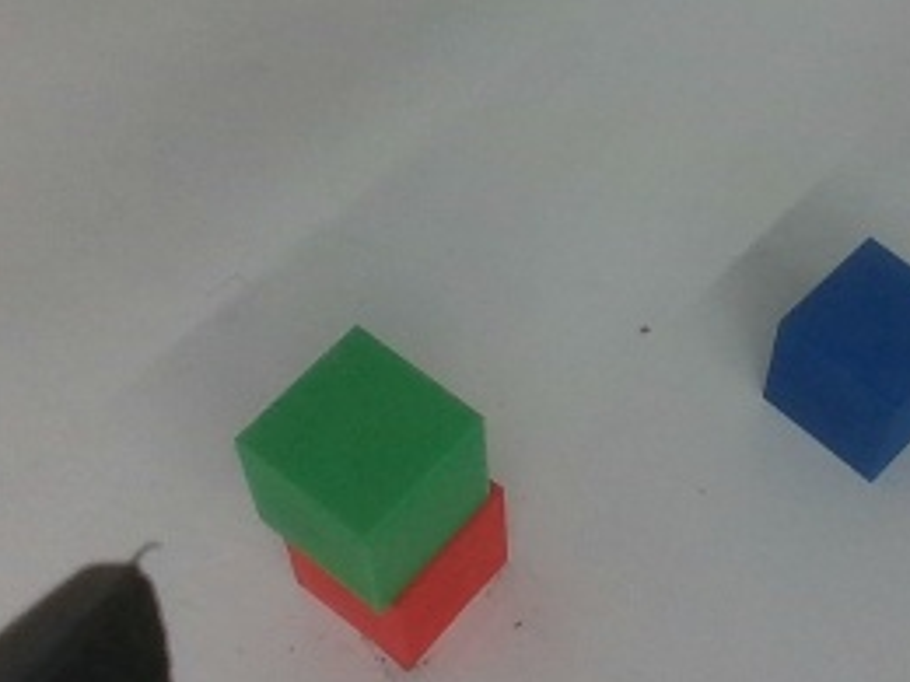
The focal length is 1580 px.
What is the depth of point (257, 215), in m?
0.617
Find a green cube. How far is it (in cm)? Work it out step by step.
Location: (362, 452)
Opposite edges: (287, 392), (449, 536)
Span in pixels = √((449 − 287)² + (536 − 392)²) = 217 px
Actual span ≈ 6.4 cm
Distance = focal length × actual span / span in pixels = 1580 × 6.4 / 217 = 46.6 cm
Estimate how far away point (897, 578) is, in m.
0.528
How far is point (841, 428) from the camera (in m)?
0.539
